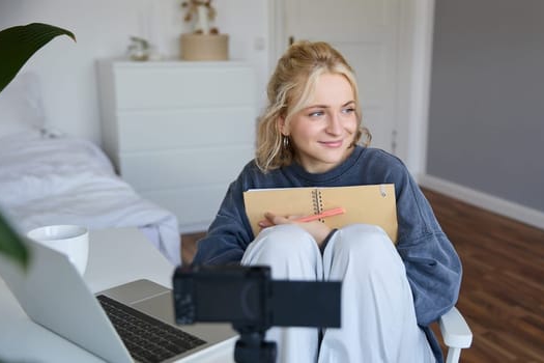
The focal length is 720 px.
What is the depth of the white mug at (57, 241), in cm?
103.5
